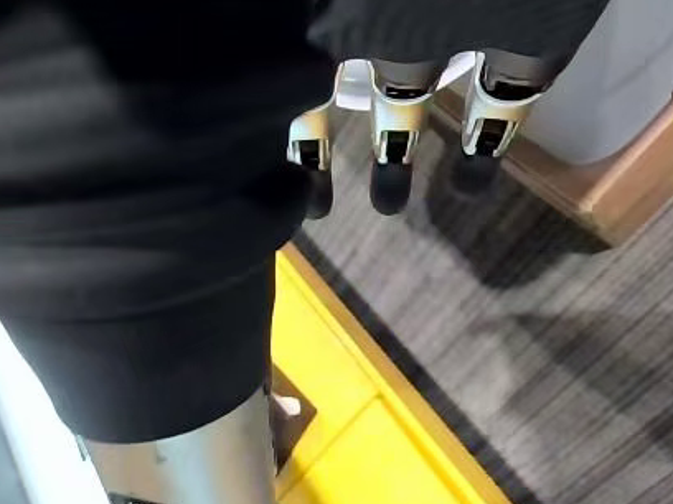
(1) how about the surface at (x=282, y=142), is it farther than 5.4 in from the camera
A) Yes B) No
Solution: B) No
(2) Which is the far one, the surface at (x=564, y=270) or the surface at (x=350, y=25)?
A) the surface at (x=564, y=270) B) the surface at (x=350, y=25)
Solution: A) the surface at (x=564, y=270)
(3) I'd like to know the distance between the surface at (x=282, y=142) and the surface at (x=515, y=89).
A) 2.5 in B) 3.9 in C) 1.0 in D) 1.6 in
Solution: B) 3.9 in
